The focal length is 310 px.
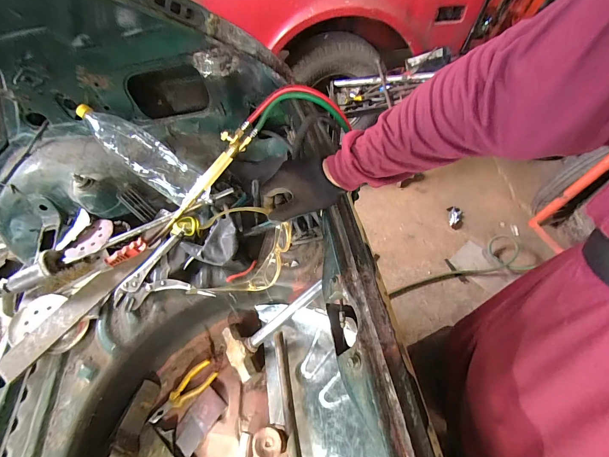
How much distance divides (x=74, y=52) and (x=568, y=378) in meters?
0.958

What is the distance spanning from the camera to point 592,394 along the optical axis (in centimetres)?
21.5

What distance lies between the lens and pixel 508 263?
1567 mm

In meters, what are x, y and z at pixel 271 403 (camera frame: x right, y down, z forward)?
(-0.069, 0.366, 0.647)

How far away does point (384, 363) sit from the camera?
0.348m

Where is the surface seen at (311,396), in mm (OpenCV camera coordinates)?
(16, 355, 653)

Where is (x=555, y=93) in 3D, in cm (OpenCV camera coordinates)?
(22.1, -11.9, 27.0)

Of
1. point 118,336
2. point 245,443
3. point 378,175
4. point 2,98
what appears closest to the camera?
point 378,175

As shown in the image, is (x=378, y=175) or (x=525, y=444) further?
(x=378, y=175)

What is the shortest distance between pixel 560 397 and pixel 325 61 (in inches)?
71.48

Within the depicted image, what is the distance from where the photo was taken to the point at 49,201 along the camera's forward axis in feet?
2.654

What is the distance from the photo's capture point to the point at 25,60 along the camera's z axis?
0.662 meters

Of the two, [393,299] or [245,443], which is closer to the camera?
[245,443]

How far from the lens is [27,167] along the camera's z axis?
78.8cm

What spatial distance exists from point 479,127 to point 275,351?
597mm

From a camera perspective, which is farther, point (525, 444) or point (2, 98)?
point (2, 98)

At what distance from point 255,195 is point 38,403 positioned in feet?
2.008

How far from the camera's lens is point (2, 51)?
25.04 inches

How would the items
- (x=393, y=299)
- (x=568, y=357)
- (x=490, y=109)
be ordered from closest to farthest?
(x=568, y=357) < (x=490, y=109) < (x=393, y=299)

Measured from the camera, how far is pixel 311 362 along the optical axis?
696 millimetres

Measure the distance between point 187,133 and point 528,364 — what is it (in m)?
0.863

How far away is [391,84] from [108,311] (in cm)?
153.7

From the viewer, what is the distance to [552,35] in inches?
10.61
